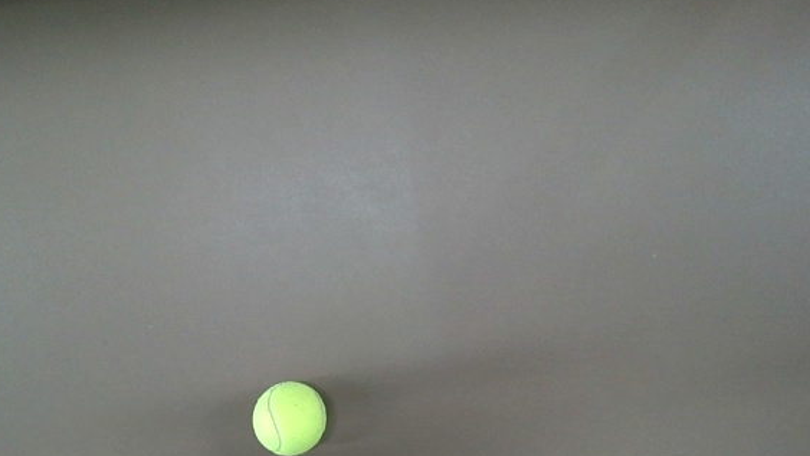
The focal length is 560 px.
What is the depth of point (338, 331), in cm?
53.7
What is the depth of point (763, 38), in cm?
53.2
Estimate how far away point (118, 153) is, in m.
0.529
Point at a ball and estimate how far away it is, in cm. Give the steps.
Pixel: (289, 416)
Endpoints: (252, 419), (327, 419)
Size in pixels = 327 - 252 = 75 px
Physical size: about 6.6 cm
Depth = focal length * physical size / size in pixels = 560 * 6.6 / 75 = 49.3 cm
